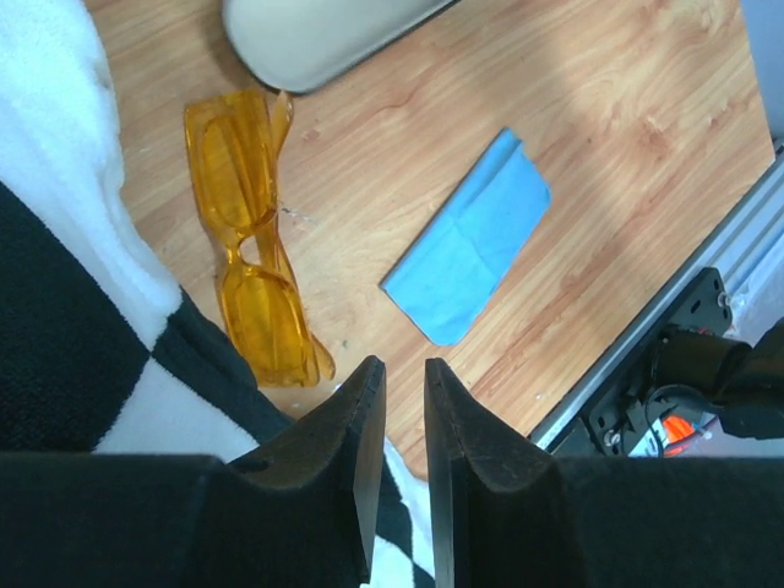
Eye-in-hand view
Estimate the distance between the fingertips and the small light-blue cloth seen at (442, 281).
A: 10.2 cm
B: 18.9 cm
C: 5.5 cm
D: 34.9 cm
B
